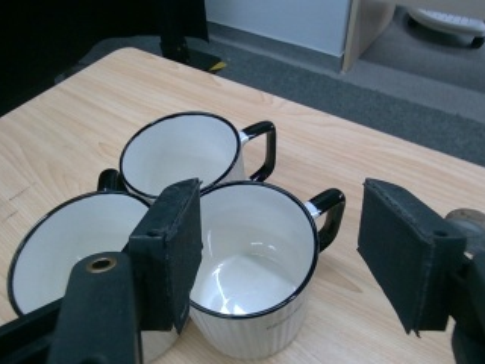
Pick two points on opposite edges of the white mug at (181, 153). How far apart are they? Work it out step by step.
Real size ≈ 12.4 cm
Endpoints: (121, 165), (274, 136)
Apparent size = √((274 − 121)² + (165 − 136)²) = 156 px
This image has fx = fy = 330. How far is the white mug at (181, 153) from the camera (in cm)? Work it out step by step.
Depth = focal length × real size ÷ apparent size = 330 × 12.4 ÷ 156 = 26.2 cm
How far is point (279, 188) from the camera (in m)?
0.208
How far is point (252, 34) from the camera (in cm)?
161.9
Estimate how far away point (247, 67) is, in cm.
156.4
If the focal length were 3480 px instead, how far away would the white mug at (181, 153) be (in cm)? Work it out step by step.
Depth = focal length × real size ÷ apparent size = 3480 × 12.4 ÷ 156 = 276.6 cm
